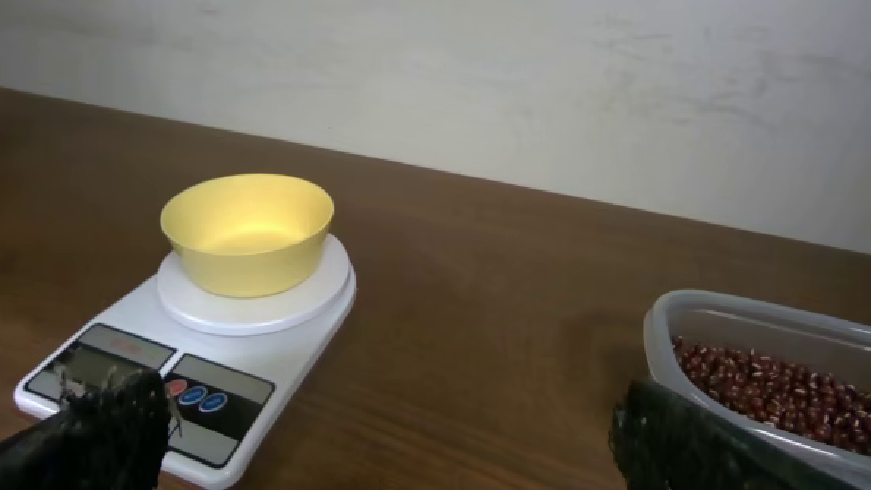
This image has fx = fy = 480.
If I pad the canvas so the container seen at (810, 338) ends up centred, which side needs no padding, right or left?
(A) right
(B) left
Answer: (B)
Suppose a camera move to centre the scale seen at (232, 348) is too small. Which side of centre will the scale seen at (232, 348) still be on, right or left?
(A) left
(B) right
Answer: (A)
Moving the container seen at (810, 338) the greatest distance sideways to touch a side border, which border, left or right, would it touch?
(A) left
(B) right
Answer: (A)
